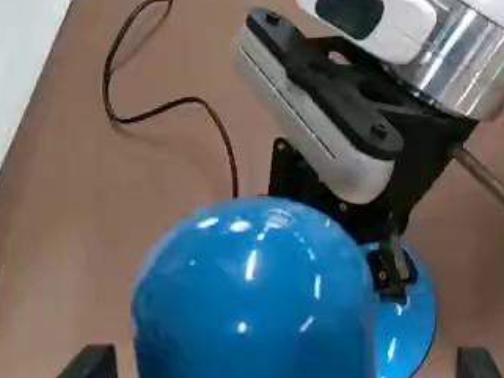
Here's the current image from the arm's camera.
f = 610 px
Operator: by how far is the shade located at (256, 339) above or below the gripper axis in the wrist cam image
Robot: up: 0.7 inches
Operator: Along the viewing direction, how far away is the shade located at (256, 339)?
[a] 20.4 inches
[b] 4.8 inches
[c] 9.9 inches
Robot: b
